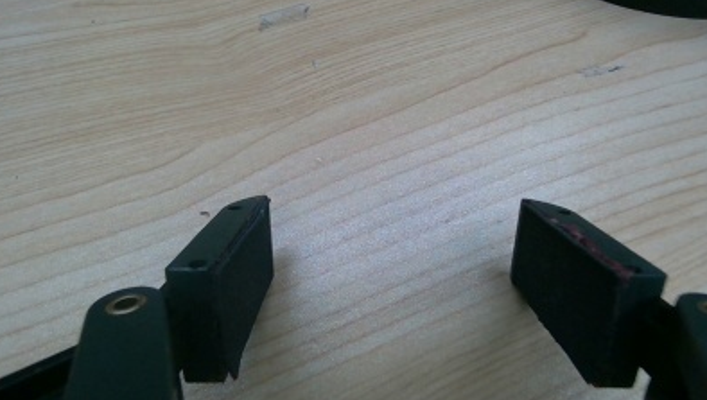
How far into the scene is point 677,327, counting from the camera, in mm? It's about 54 millimetres away.
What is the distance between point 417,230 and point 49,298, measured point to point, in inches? Just about 4.1 inches.
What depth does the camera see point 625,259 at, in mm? Roughly 61 millimetres.
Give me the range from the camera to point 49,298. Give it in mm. Point 49,298 sits about 106 millimetres away.
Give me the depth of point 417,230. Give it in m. 0.116 metres, roughly.
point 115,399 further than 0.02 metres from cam yes
